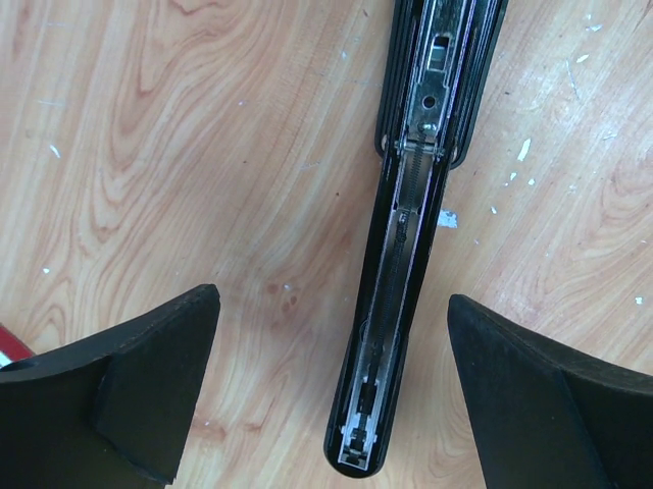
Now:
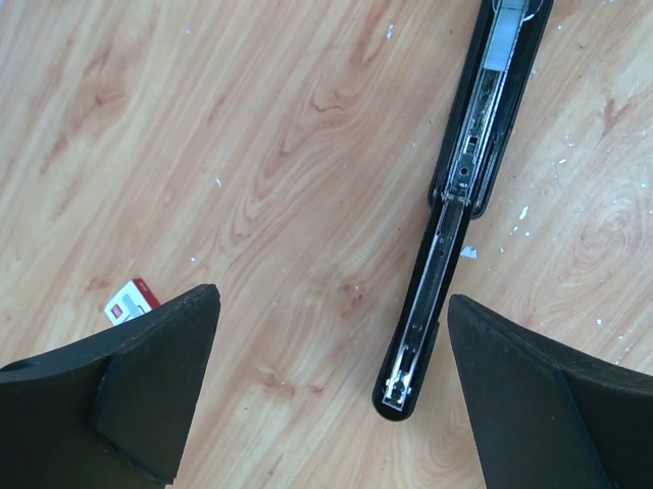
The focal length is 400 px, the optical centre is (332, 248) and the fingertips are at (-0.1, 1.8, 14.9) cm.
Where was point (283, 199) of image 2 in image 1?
[156, 166]
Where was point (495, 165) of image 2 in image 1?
[478, 82]
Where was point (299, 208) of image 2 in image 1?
[183, 178]
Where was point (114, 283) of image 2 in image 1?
out of view
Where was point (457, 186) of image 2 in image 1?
[420, 130]
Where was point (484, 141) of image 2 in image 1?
[460, 44]
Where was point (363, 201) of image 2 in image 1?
[277, 157]
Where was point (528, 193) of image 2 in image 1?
[528, 117]
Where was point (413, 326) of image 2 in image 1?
[372, 347]
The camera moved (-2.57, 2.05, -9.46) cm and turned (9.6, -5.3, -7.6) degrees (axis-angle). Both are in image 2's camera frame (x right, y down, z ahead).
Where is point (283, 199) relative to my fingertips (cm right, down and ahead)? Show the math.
Match in image 1: (156, 166)
Lens distortion: small
Without the rotation = (156, 166) rotated by (-9.6, 5.3, 7.6) degrees = (209, 217)
Disparity in x = 209 − 283 = -74 px
Pixels from centre = 209 − 332 = -123 px
Depth = (focal length × move right − pixels from centre × move ahead) ÷ disparity = (400 × (-2.57) − (-123) × (-9.46)) ÷ (-74) = (-1028 − 1163.58) ÷ (-74) = -2191.58 ÷ (-74) = 29.6 cm
Right of the camera = (x − centre x) × depth ÷ focal length = (283 − 332) × 29.6 ÷ 400 = -3.6 cm
Down from the camera = (y − centre y) × depth ÷ focal length = (199 − 248) × 29.6 ÷ 400 = -3.6 cm
From the fingertips = (right, down, depth) − fingertips = (-3.6, -3.6, 29.6) − (-0.1, 1.8, 14.9) = (-3.5, -5.4, 14.7) cm
Would the fingertips close on that exact spot? no
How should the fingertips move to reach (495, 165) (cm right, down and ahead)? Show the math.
Match in image 1: (478, 82)
Lens distortion: small
Without the rotation = (478, 82) rotated by (-9.6, 5.3, 7.6) degrees = (529, 173)
Disparity in x = 529 − 495 = 34 px
Pixels from centre = 529 − 332 = 197 px
Depth = (focal length × move right − pixels from centre × move ahead) ÷ disparity = (400 × (-2.57) − 197 × (-9.46)) ÷ 34 = (-1028 − (-1863.62)) ÷ 34 = 835.62 ÷ 34 = 24.6 cm
Right of the camera = (x − centre x) × depth ÷ focal length = (495 − 332) × 24.6 ÷ 400 = 10.0 cm
Down from the camera = (y − centre y) × depth ÷ focal length = (165 − 248) × 24.6 ÷ 400 = -5.1 cm
From the fingertips = (right, down, depth) − fingertips = (10.0, -5.1, 24.6) − (-0.1, 1.8, 14.9) = (10.1, -6.9, 9.7) cm
Would the fingertips close on that exact spot? no
